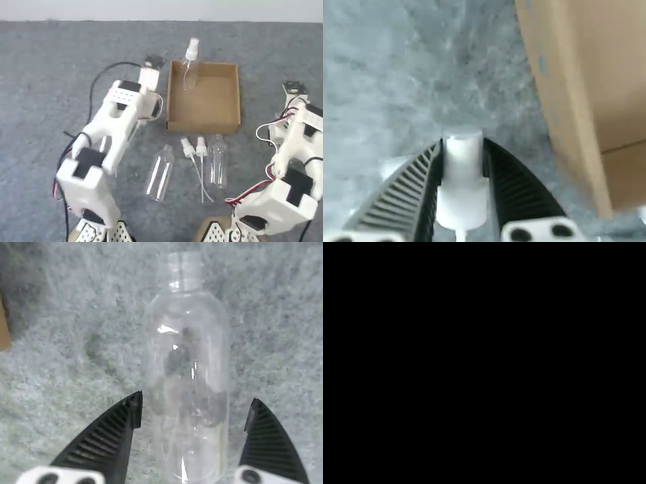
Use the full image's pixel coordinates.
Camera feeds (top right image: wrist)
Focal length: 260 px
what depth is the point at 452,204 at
12.7 centimetres.

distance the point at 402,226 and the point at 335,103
8.5 centimetres.

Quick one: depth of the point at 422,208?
9.0 centimetres.

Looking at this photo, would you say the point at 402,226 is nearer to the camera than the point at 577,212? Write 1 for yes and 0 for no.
1

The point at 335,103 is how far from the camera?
13.2 centimetres.

